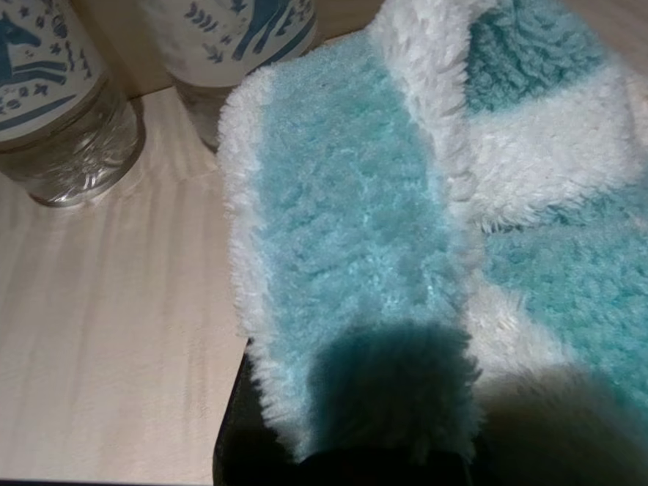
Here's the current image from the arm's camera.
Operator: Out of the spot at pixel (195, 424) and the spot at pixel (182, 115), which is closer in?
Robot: the spot at pixel (195, 424)
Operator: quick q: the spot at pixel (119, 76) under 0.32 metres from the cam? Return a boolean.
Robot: true
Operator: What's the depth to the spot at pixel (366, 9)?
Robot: about 0.232 metres
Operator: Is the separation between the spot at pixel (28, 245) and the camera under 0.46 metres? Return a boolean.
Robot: true
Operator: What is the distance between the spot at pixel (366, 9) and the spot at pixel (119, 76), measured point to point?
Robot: about 0.125 metres
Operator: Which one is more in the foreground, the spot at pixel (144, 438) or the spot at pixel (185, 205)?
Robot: the spot at pixel (144, 438)
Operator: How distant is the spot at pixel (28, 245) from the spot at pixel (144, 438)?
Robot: about 0.108 metres
